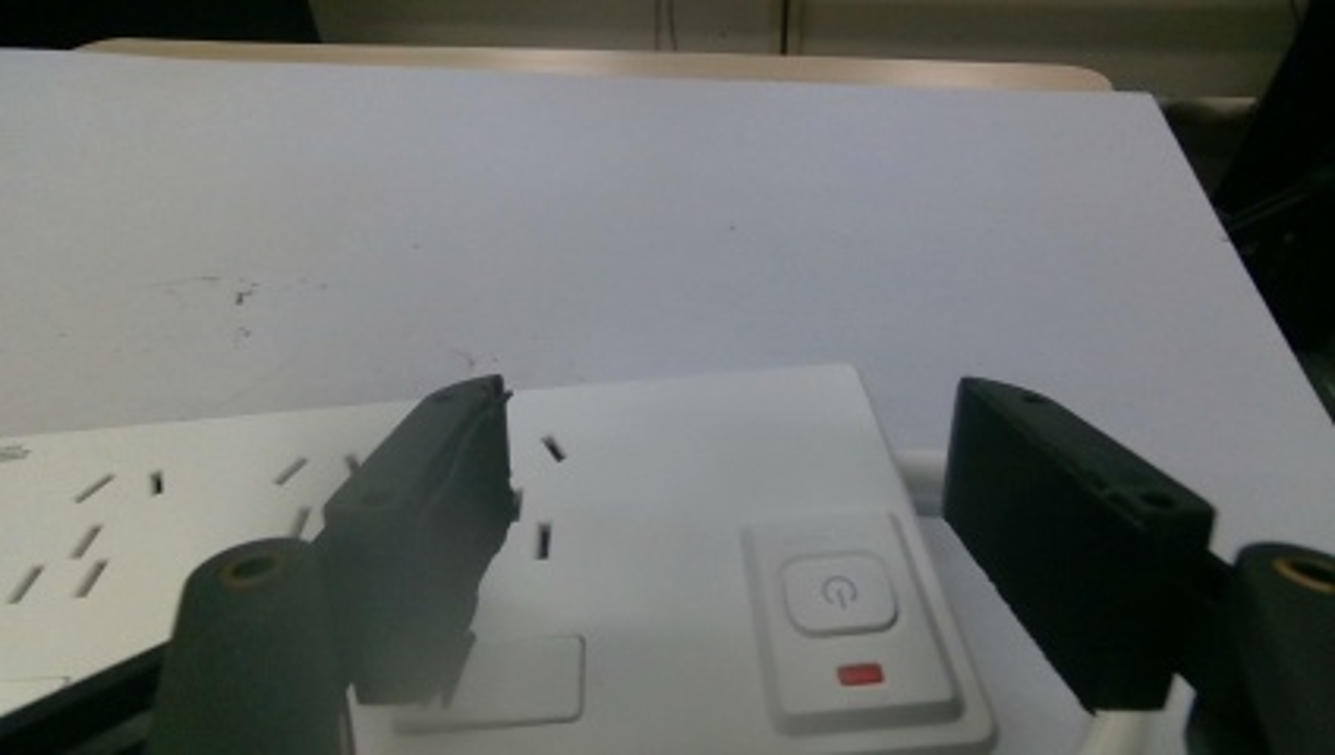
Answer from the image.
Query: What width must the gripper clear to close on the power button at (835,586)?
[a] 3.3 centimeters
[b] 1.8 centimeters
Result: b
Query: At what distance from the camera does the power strip at (716,615) appear?
[a] 16.6 centimeters
[b] 11.8 centimeters
Result: b
Query: Distance between the power strip at (716,615) and the power button at (835,586) please
[a] 3.6 centimeters
[b] 2.1 centimeters
[c] 6.1 centimeters
Result: b
